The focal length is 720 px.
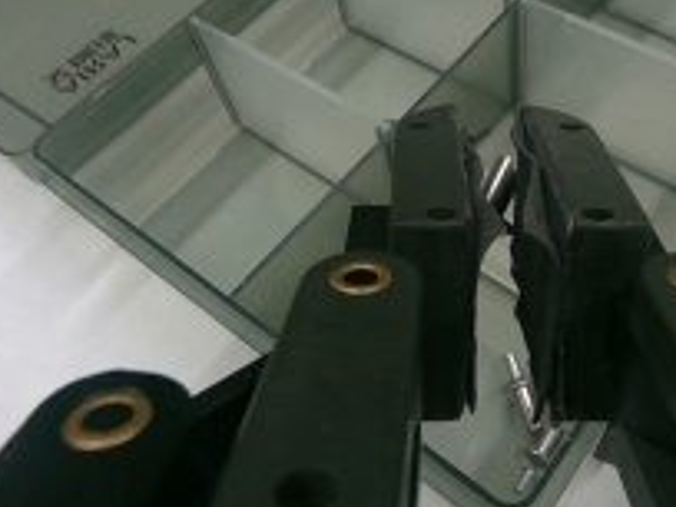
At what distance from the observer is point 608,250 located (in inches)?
3.09

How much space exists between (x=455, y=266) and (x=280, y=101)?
0.356 feet

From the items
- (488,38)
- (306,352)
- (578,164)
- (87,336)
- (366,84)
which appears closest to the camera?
(306,352)

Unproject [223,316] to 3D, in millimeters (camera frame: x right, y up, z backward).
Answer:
(-21, -12, -143)

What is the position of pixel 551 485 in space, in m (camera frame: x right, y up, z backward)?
(0.033, -0.036, -0.110)

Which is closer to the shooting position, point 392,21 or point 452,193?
point 452,193

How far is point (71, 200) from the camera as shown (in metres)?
0.167

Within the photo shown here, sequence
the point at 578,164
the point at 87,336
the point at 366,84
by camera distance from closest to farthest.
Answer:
the point at 578,164 < the point at 87,336 < the point at 366,84

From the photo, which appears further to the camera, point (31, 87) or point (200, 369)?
point (31, 87)

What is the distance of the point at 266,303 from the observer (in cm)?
14.6

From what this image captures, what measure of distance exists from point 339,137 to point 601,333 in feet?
0.327

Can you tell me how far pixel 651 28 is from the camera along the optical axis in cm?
20.3

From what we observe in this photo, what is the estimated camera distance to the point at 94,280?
0.198 m

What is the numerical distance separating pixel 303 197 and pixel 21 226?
79 millimetres

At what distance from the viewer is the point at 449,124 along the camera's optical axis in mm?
103

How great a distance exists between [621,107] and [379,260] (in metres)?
0.115

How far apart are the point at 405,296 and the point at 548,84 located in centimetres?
12.6

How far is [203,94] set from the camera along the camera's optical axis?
0.223 metres

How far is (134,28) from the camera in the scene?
24.2 centimetres

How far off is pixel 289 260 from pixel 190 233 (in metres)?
0.059

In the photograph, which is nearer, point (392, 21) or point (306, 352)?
point (306, 352)

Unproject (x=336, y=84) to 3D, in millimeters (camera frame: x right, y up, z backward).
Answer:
(0, 51, -214)

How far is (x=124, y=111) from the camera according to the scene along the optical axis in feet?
0.599
